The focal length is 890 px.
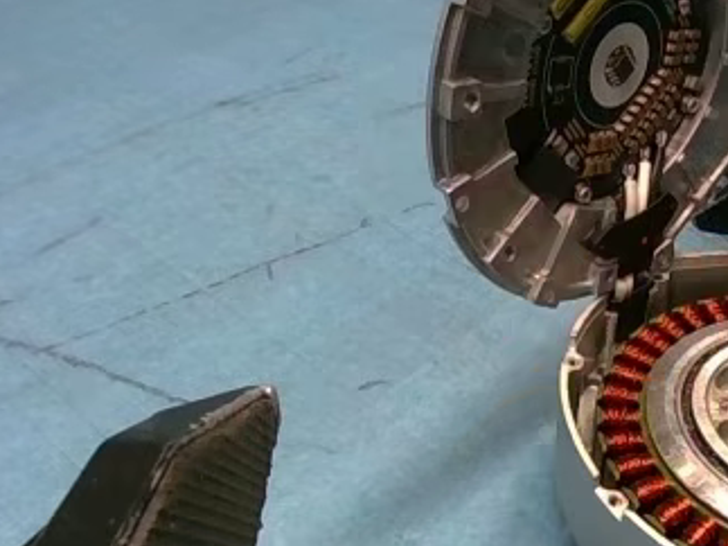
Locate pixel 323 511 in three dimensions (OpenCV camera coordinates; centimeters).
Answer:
(-0.8, 4.9, 18.2)

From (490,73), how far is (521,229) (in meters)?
0.031

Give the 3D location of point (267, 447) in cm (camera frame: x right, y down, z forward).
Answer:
(-1.1, 2.1, 10.5)

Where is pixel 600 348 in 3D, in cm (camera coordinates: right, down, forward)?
(5.0, 1.6, 18.3)

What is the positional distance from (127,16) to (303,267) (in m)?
0.189

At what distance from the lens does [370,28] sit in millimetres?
369

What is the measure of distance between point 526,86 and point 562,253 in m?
0.036

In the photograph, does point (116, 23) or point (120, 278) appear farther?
point (116, 23)

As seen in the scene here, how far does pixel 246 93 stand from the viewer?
0.326 metres

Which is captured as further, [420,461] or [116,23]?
[116,23]

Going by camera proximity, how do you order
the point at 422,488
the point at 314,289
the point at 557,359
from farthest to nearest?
the point at 314,289 > the point at 557,359 > the point at 422,488

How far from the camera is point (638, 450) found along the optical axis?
0.158 m

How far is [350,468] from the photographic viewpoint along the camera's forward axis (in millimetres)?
191

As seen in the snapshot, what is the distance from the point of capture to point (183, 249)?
256 millimetres

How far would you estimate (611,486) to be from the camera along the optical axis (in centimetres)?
15.5

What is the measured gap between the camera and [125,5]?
396 millimetres

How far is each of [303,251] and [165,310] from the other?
4.1cm

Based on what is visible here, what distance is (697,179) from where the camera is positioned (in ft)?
0.604

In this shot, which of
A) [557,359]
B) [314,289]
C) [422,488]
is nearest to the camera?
[422,488]

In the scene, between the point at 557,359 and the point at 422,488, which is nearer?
the point at 422,488

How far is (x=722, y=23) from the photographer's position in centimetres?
17.0

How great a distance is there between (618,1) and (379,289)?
106mm

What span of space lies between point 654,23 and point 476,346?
0.090 metres
